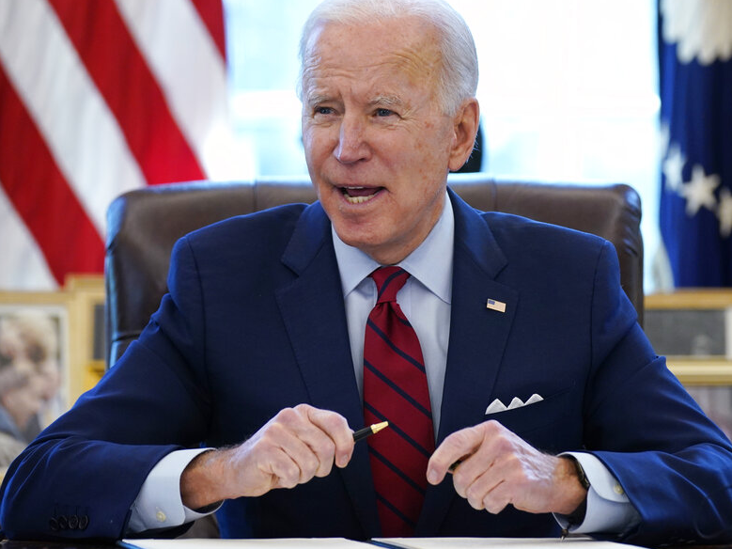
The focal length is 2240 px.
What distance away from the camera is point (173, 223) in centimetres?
418

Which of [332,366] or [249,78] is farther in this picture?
[249,78]

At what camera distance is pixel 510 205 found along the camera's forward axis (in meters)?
4.35

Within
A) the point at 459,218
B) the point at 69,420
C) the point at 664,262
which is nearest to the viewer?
the point at 69,420

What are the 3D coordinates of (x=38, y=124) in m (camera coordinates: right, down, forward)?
(-0.96, -0.44, 6.61)

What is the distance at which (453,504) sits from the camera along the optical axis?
3.47 metres

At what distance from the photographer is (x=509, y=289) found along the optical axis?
377cm

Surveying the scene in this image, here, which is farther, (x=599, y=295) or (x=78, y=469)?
(x=599, y=295)

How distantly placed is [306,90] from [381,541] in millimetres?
1052

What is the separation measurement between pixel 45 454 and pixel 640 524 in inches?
33.7

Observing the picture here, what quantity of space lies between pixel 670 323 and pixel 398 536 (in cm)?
270

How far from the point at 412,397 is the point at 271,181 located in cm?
94

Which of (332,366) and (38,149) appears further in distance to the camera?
(38,149)

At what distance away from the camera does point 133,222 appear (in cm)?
414

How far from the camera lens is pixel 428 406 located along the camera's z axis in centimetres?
355

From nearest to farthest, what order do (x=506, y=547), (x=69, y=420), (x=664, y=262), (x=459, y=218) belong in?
(x=506, y=547) → (x=69, y=420) → (x=459, y=218) → (x=664, y=262)

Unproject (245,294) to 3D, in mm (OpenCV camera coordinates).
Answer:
(-201, 34, 3751)

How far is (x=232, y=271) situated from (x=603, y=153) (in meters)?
3.17

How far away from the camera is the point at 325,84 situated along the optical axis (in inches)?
140

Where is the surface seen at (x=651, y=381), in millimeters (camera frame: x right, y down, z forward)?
(458, 171, 3580)

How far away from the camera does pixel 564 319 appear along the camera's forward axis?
3721mm

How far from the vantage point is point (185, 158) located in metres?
6.64

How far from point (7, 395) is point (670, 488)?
3.38 m
